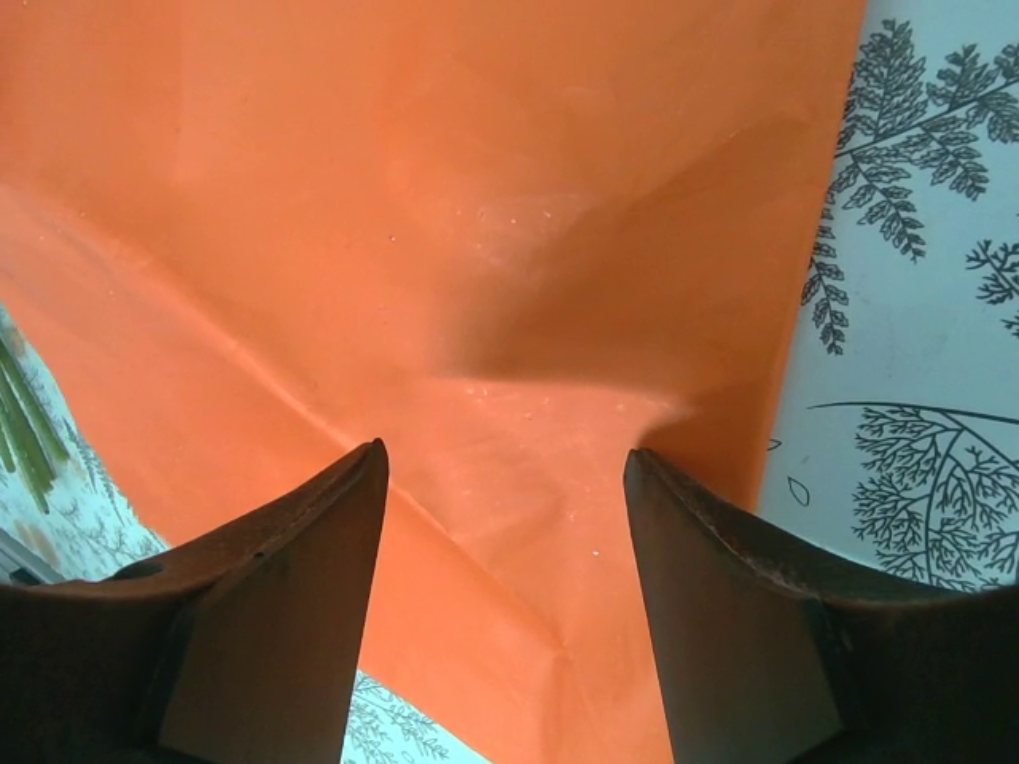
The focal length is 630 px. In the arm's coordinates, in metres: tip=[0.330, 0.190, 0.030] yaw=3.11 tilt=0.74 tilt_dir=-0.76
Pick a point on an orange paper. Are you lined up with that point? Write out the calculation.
Orange paper: pixel (497, 237)
Spot straight below the gripper: (533, 439)
Error right in the image ≈ -0.009 m
Error up in the image ≈ 0.051 m
Image right, in the arm's axes = (cos(yaw), sin(yaw)) = (cos(3.11), sin(3.11)) = (-1.000, 0.032)
Image up, in the arm's axes = (-sin(yaw), cos(yaw)) = (-0.032, -1.000)
Move = error right * image right + error up * image up = -0.009 * (-1.000, 0.032) + 0.051 * (-0.032, -1.000) = (0.007, -0.051) m
Target = tip + move = (0.330, 0.190) + (0.007, -0.051) = (0.337, 0.139) m
Length of the move = sqrt(0.007^2 + (-0.051)^2) = 0.051 m
Lined up (within 0.02 m)? 0.051 >= 0.02, so no
